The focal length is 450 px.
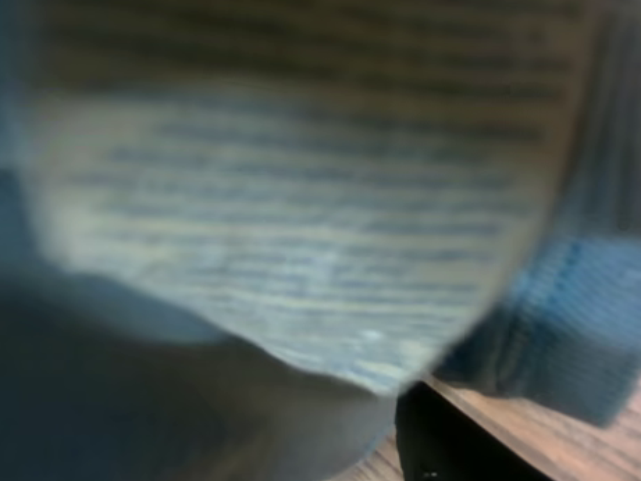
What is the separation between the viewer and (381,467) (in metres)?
0.195

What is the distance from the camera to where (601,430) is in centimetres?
17.4

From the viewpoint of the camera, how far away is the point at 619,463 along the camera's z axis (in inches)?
6.69

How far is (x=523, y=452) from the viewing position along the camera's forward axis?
0.180 m

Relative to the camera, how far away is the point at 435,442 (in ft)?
0.254
